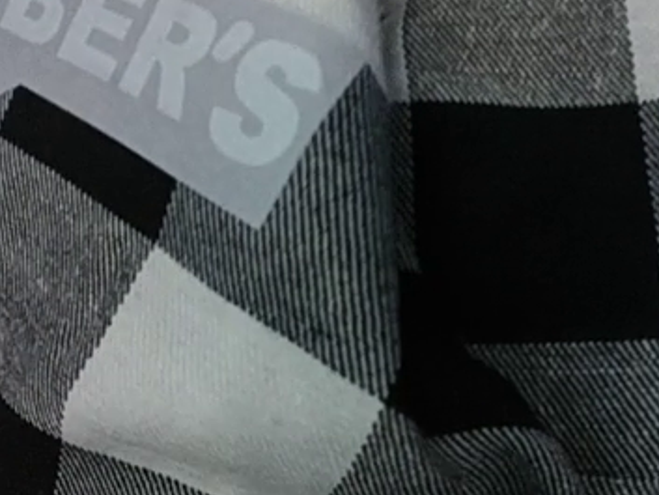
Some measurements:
From the lens, the point at (605,441) is about 9.5 cm away.
Checking the point at (531,101) against the point at (637,494), the farther from the camera turns out to be the point at (531,101).
Along the camera's viewing axis, the point at (467,64) is 11.8 cm out.
Relative to the camera, the point at (484,292) sits at a depth of 10.9 cm.
Measured from the camera, the point at (495,185) is 11.1 cm away.
Relative to the camera, the point at (415,206) sits at a depth of 11.7 cm.
